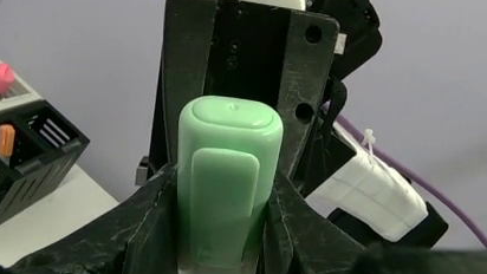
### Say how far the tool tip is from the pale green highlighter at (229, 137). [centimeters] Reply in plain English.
I estimate 5.2 centimeters.

